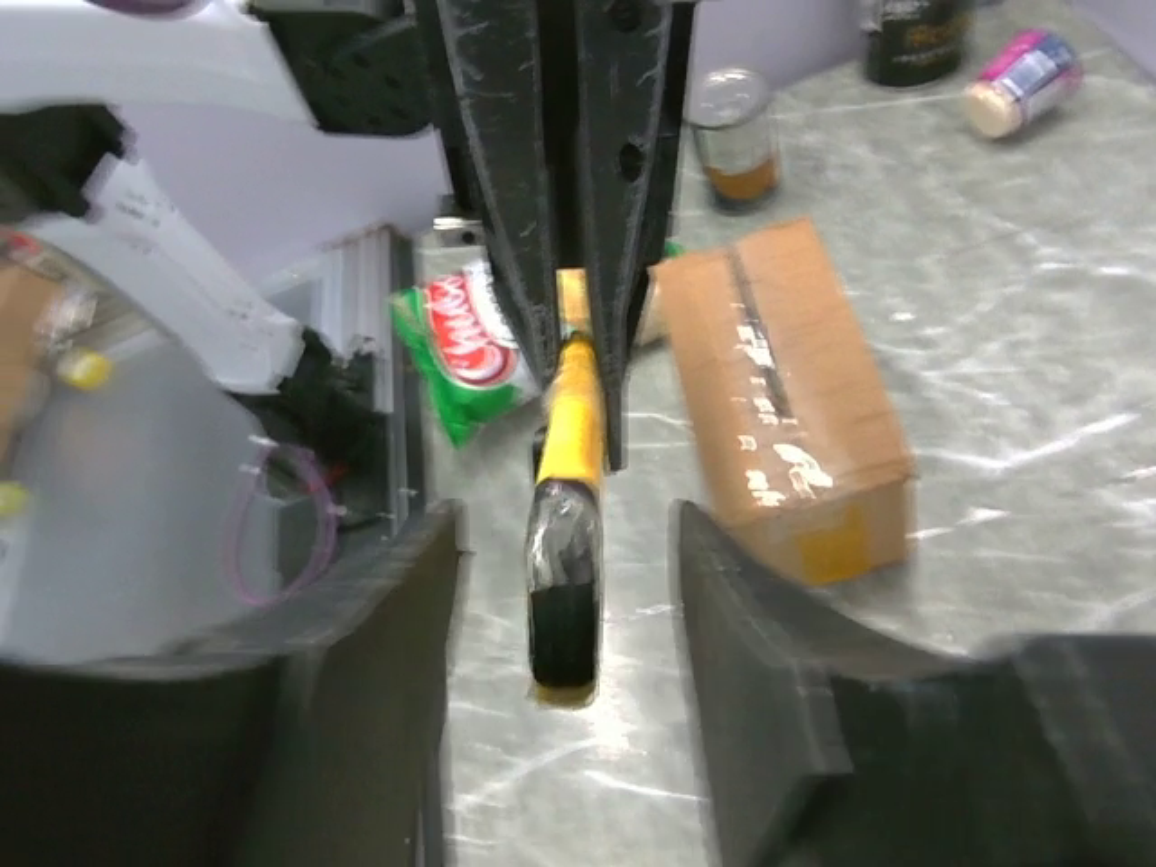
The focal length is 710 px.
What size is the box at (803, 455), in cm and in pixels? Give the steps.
Actual size ≈ 24.0 cm
Opposite edges: (736, 243), (843, 579)
Size in the image = sqrt((843 - 736)^2 + (579 - 243)^2) = 353 px
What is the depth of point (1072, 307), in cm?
53.5
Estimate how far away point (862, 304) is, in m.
0.60
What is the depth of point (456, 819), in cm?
50.3
